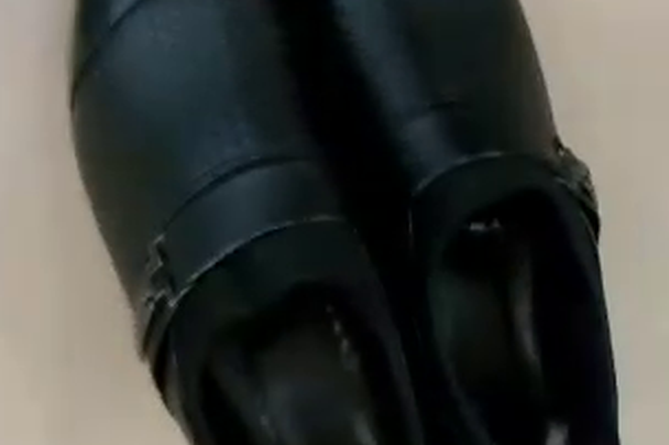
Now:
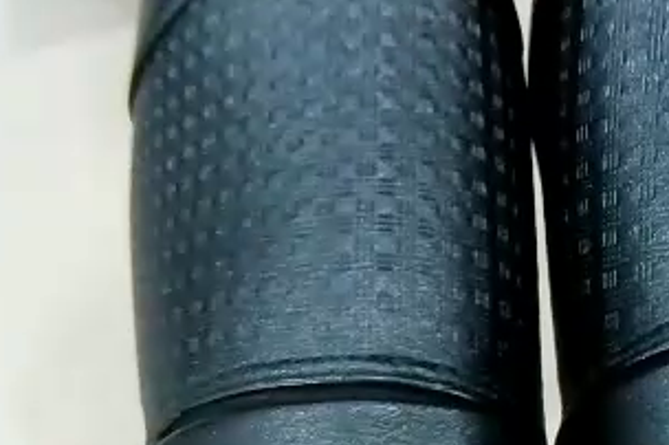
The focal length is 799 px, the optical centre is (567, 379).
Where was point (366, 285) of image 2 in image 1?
moved
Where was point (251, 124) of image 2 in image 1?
moved
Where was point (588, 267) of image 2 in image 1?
moved
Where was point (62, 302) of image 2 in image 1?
out of view
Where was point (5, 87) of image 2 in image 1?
out of view
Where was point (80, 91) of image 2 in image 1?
out of view
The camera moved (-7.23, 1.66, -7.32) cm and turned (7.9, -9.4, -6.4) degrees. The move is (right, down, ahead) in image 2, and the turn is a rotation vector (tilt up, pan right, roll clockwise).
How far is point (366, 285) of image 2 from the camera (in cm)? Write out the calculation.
In image 1: it moved, so can't triangulate
Depth by eye ~ 10.6 cm
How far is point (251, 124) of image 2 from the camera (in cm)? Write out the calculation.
In image 1: it moved, so can't triangulate
Depth by eye ~ 10.6 cm
